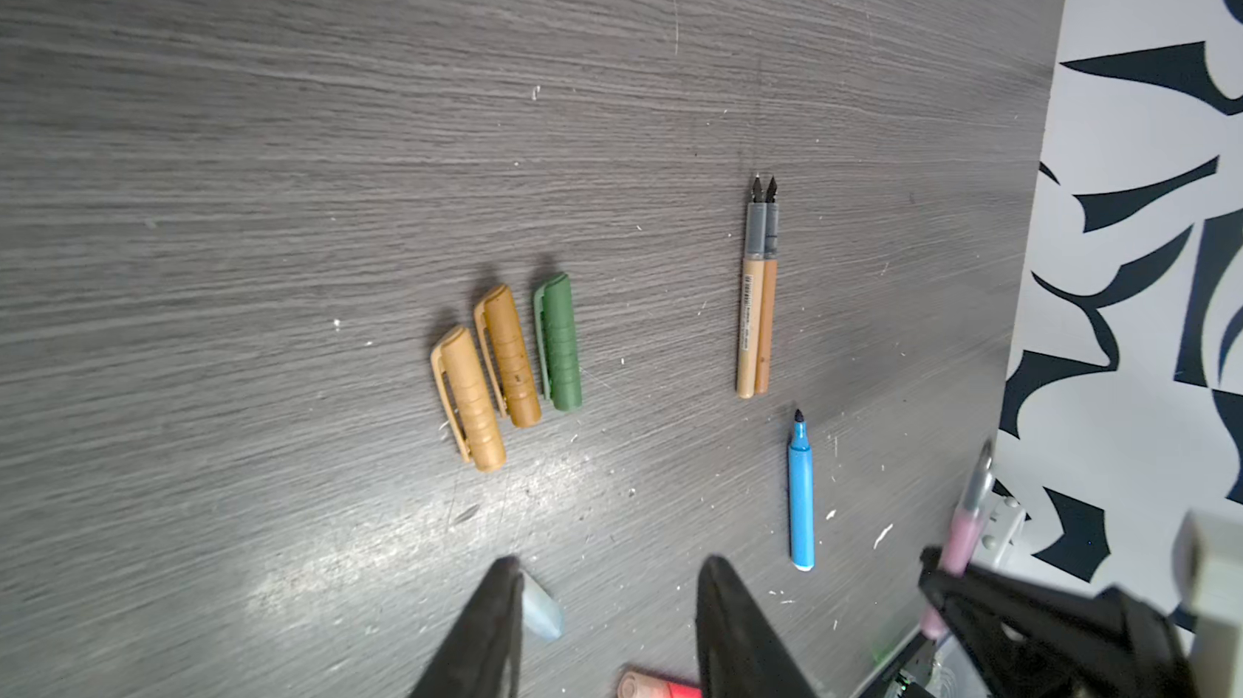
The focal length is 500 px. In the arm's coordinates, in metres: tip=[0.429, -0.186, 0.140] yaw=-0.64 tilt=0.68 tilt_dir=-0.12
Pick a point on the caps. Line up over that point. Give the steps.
Caps: at (508, 358)
Going straight down, the gripper lands at: (419, 403)
Gap right in the picture ≈ 0.032 m
Gap up in the picture ≈ 0.015 m
Picture right, in the arm's axes = (cos(yaw), sin(yaw)) = (cos(-0.64), sin(-0.64)) = (0.802, -0.597)
Picture up, in the arm's axes = (-sin(yaw), cos(yaw)) = (0.597, 0.802)
Move = gap right * picture right + gap up * picture up = 0.032 * (0.802, -0.597) + 0.015 * (0.597, 0.802) = (0.035, -0.007) m
New position = tip + move = (0.429, -0.186) + (0.035, -0.007) = (0.464, -0.193) m
Length of the move = sqrt(0.035^2 + (-0.007)^2) = 0.036 m
Lined up to begin with (within 0.02 m)? 0.036 >= 0.02, so no
